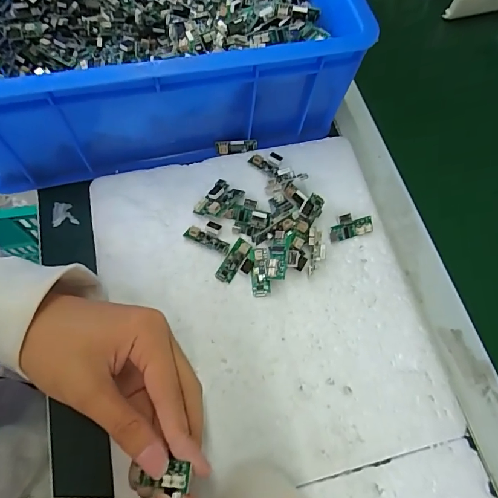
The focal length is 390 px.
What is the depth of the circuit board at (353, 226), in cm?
33.9
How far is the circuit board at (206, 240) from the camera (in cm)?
32.8
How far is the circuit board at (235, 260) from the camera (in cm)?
32.2
